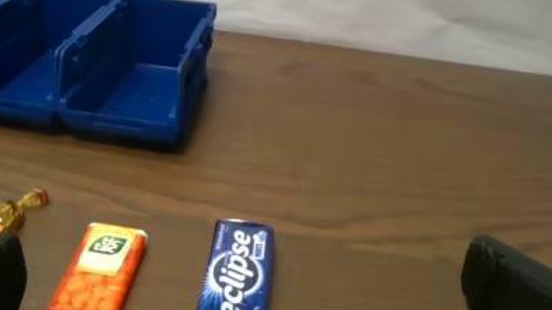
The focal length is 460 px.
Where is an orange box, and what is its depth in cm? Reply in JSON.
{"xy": [93, 286], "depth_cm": 25.9}
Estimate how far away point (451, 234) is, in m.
0.341
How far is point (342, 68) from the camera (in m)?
0.568
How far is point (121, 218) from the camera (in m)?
0.323
